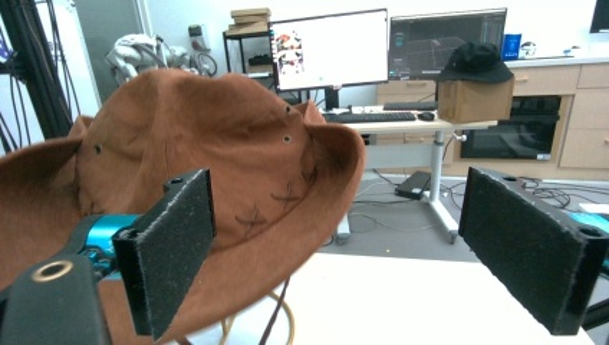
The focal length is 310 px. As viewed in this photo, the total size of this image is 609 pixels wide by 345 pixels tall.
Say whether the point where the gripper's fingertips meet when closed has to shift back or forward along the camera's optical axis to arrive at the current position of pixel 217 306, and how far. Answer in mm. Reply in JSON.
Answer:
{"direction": "forward", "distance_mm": 53}

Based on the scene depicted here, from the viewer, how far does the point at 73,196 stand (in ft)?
0.853

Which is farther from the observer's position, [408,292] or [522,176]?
[522,176]

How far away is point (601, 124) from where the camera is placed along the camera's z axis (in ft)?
6.767

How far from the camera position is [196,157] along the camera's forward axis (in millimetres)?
233

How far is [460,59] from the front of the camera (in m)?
1.309

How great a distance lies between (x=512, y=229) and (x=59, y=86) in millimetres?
1559

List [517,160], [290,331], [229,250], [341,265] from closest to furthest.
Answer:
[229,250]
[290,331]
[341,265]
[517,160]

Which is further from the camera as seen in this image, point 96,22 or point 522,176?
point 96,22

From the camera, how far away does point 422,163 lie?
1907 mm

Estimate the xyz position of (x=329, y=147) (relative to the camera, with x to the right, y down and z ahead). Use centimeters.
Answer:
(2.2, -2.1, 27.1)

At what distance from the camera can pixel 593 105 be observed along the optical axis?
2045 millimetres

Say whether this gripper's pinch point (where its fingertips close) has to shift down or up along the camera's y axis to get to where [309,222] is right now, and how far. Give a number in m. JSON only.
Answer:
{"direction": "down", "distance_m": 0.029}

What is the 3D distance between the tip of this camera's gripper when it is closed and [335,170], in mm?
150

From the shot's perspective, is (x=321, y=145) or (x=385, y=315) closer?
(x=321, y=145)

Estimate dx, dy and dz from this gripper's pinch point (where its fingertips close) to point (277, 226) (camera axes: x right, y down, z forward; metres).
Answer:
(-0.029, 0.034, 0.122)

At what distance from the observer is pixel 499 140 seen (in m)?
2.328

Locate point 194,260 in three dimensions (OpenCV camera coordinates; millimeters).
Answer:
(-30, 25, 86)

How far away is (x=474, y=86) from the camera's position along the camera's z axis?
129.1cm

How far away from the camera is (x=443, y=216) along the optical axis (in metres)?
1.757

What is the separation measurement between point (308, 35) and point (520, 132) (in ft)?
5.721

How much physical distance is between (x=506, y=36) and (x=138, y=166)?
2.562 meters

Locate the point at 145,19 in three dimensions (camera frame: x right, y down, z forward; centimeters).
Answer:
(-163.9, -157.8, 320.6)

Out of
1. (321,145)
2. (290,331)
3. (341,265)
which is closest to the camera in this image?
(321,145)

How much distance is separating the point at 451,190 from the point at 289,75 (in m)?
1.421

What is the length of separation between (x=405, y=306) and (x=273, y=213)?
0.808 ft

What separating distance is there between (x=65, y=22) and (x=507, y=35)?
2.829m
